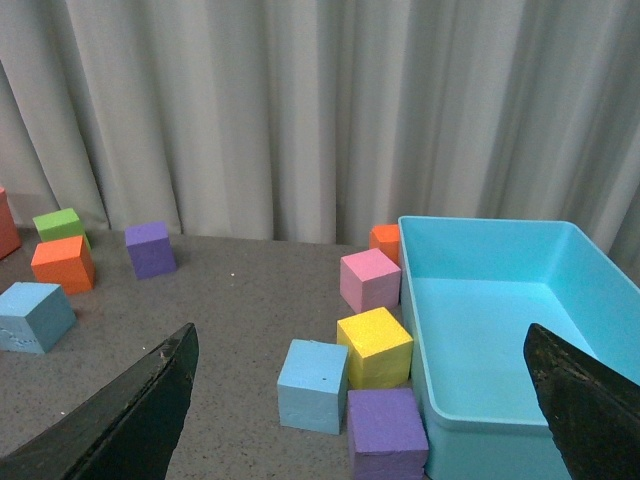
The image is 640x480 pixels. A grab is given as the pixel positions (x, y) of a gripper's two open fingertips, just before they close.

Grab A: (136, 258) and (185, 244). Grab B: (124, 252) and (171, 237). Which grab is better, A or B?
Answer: B

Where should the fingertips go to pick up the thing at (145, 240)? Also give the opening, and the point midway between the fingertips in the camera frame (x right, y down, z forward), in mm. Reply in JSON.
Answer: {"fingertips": [[123, 256], [177, 243]], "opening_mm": 80, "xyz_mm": [-264, 7, 616]}

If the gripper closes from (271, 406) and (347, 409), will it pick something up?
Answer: Yes

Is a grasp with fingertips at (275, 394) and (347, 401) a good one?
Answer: Yes

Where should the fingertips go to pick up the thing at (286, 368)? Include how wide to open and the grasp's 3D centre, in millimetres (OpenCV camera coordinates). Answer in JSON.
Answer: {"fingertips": [[275, 378], [355, 394]], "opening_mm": 82, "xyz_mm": [-6, 142, 397]}

